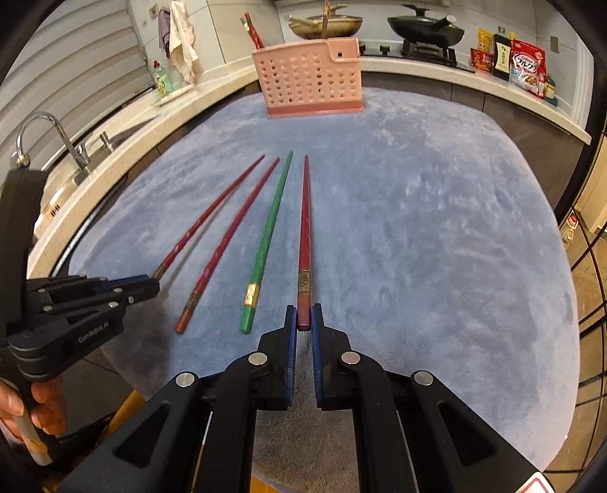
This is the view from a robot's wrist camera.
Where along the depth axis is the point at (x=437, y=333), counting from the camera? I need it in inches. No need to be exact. 6
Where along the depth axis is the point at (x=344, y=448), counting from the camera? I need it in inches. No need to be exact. 4
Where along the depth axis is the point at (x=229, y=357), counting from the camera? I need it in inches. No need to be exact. 6
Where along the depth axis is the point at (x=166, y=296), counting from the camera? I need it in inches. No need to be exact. 8
